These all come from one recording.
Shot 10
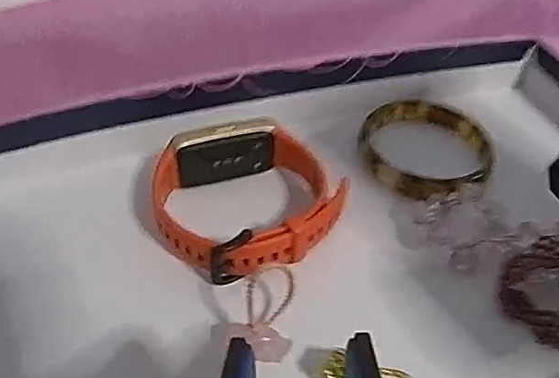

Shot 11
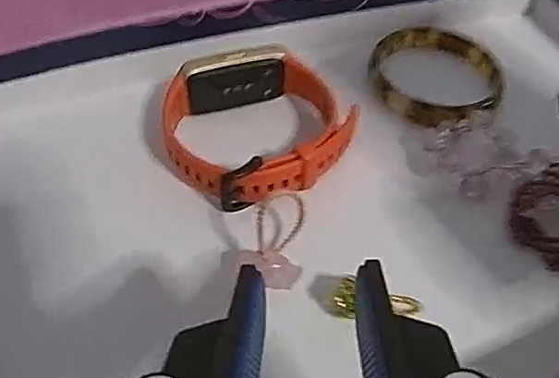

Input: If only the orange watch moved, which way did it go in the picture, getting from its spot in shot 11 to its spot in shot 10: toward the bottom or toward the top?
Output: Toward the bottom.
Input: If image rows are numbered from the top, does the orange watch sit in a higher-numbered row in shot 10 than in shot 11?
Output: Yes.
